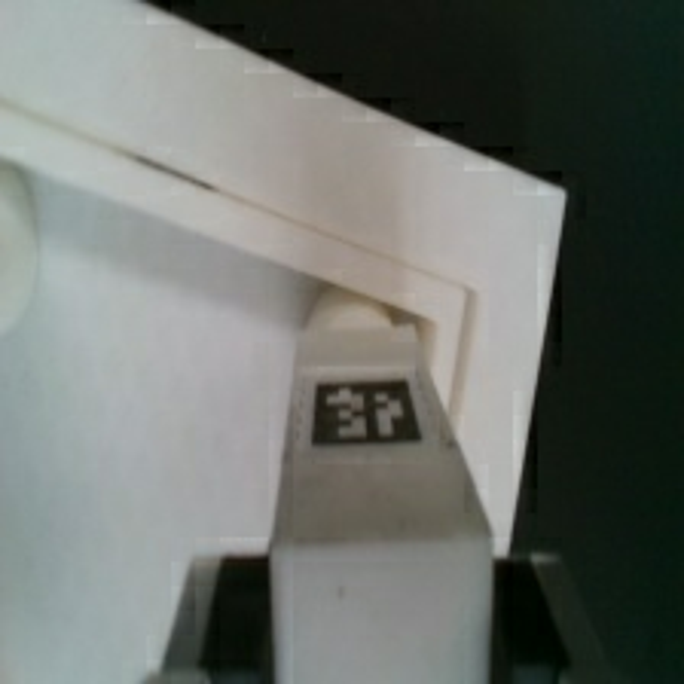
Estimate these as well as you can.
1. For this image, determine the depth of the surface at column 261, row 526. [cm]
Its depth is about 16.6 cm.
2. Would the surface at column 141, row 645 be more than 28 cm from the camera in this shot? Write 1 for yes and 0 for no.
0
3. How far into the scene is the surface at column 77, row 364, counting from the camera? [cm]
The camera is 15.5 cm from the surface at column 77, row 364.
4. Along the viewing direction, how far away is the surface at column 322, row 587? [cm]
I'd estimate 6.4 cm.
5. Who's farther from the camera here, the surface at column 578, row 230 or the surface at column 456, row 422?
The surface at column 578, row 230 is further away.
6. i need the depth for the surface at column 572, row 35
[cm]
I'd estimate 15.4 cm.
